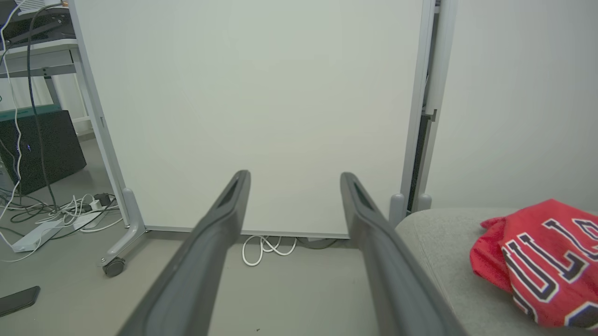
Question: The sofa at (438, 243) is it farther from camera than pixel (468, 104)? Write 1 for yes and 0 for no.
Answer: 0

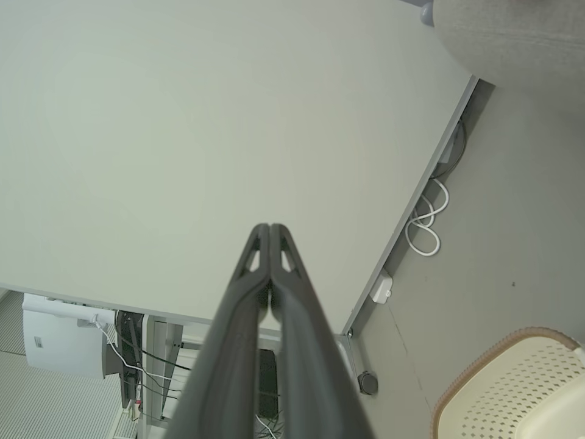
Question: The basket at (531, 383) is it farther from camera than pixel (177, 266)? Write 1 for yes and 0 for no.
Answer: 0

